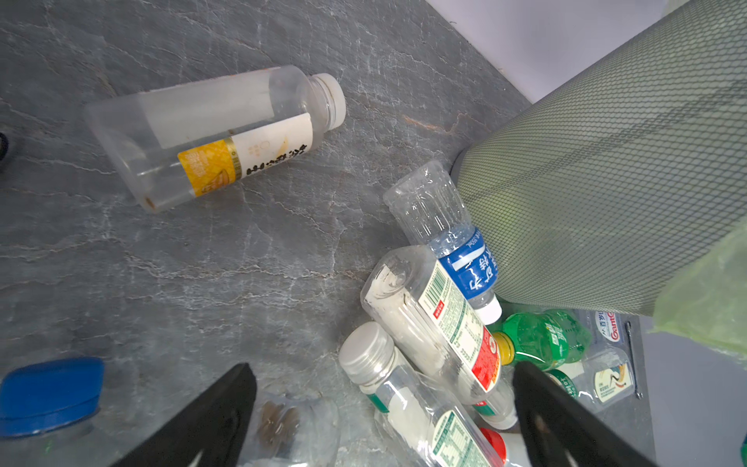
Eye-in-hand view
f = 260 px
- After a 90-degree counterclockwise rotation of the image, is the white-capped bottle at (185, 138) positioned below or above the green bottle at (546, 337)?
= below
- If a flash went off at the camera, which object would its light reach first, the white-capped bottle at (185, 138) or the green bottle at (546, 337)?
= the white-capped bottle
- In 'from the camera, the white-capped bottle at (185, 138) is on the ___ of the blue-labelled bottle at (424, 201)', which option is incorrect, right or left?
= right
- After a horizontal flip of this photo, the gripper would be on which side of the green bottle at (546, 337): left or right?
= right
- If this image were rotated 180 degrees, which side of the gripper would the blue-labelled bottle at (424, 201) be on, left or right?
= left
